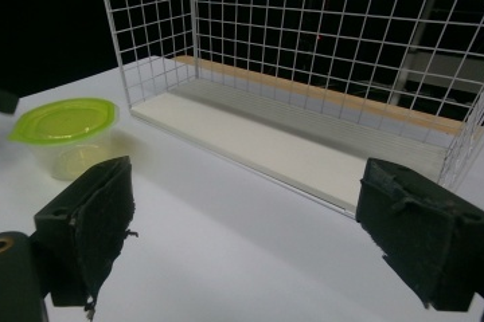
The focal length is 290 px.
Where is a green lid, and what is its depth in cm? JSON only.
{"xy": [62, 122], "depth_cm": 32.0}
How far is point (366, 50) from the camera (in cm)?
43.2
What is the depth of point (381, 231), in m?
0.084
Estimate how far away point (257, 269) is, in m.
0.235
